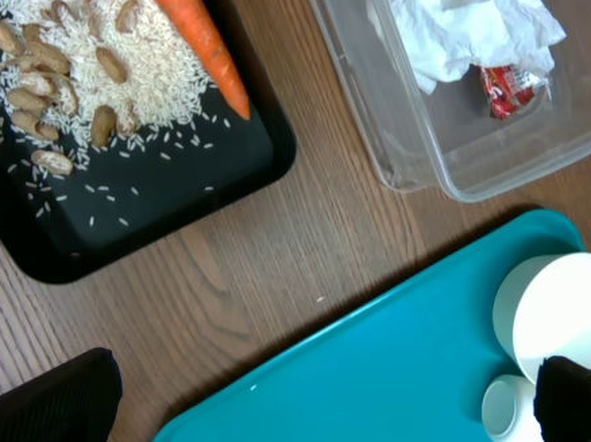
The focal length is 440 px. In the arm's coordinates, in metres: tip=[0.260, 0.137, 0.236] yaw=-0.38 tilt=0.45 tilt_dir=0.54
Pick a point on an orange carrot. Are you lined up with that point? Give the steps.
Orange carrot: at (212, 55)
Going straight down, the gripper lands at: (236, 229)
Error right in the image ≈ -0.017 m
Error up in the image ≈ 0.119 m
Image right, in the arm's axes = (cos(yaw), sin(yaw)) = (cos(-0.38), sin(-0.38)) = (0.929, -0.371)
Image up, in the arm's axes = (-sin(yaw), cos(yaw)) = (0.371, 0.929)
Move = error right × image right + error up × image up = -0.017 × (0.929, -0.371) + 0.119 × (0.371, 0.929) = (0.028, 0.117) m
New position = tip + move = (0.260, 0.137) + (0.028, 0.117) = (0.288, 0.254) m
Length of the move = √(0.028² + 0.117²) = 0.120 m
Lined up (within 0.02 m)? 0.120 ≥ 0.02, so no
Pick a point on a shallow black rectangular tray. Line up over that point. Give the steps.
Shallow black rectangular tray: at (62, 248)
Going straight down, the gripper lands at: (236, 229)
Error right in the image ≈ -0.118 m
Error up in the image ≈ -0.010 m
Image right, in the arm's axes = (cos(yaw), sin(yaw)) = (cos(-0.38), sin(-0.38)) = (0.929, -0.371)
Image up, in the arm's axes = (-sin(yaw), cos(yaw)) = (0.371, 0.929)
Move = error right × image right + error up × image up = -0.118 × (0.929, -0.371) + (-0.010) × (0.371, 0.929) = (-0.113, 0.034) m
New position = tip + move = (0.260, 0.137) + (-0.113, 0.034) = (0.147, 0.171) m
Length of the move = √((-0.113)² + 0.034²) = 0.118 m
Lined up before moving (within 0.02 m)? 0.118 ≥ 0.02, so no
